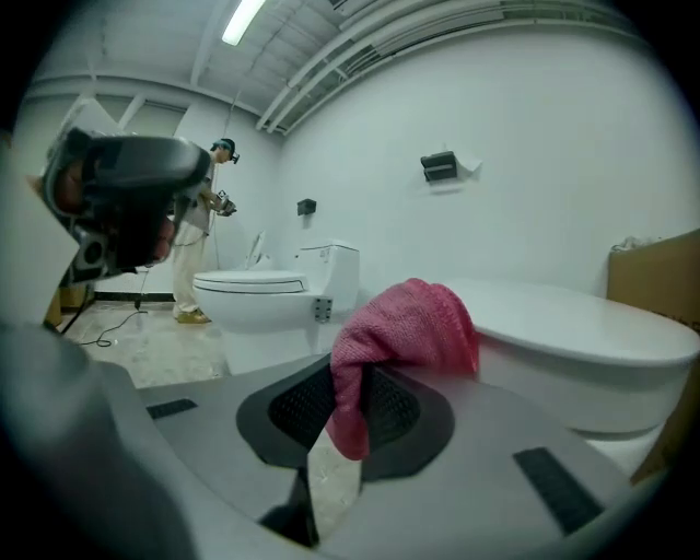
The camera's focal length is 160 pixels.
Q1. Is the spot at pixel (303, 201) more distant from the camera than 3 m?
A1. No.

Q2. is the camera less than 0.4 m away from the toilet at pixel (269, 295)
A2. No.

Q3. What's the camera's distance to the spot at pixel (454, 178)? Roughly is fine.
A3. ~0.67 m.

